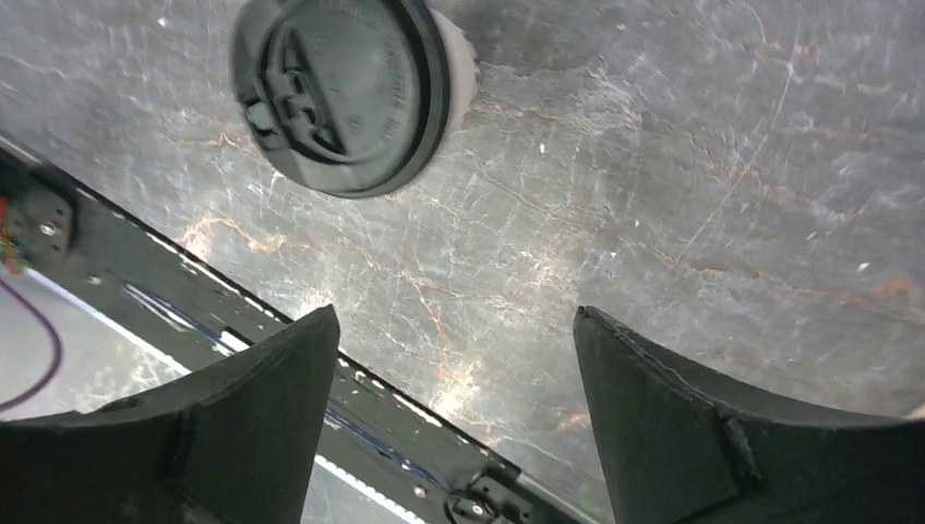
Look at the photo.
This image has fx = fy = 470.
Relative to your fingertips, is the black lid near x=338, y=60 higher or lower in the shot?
higher
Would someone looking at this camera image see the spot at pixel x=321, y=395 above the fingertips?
no
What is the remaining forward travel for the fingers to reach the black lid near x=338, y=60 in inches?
3.2
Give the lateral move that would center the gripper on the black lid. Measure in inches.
left: 1.7
